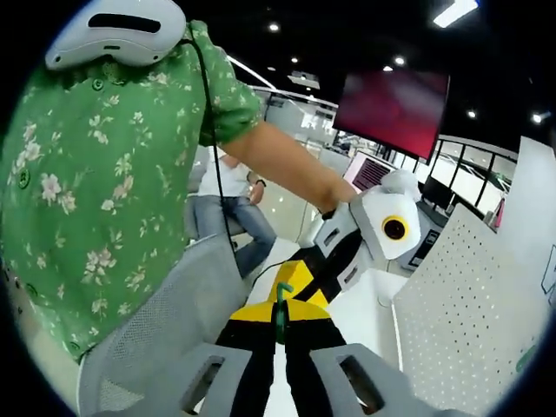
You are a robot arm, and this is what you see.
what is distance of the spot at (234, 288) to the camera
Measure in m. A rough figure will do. 0.37 meters
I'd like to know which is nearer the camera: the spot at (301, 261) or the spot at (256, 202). The spot at (301, 261)
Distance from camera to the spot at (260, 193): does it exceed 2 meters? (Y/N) N
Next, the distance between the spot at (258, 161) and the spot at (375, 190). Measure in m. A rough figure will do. 0.19 meters
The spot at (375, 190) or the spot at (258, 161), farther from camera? The spot at (258, 161)
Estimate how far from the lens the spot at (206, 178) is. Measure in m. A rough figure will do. 1.11 meters
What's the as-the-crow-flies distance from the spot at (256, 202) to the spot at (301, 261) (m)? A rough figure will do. 1.03 meters
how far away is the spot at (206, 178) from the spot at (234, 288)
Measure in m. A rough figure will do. 0.92 meters
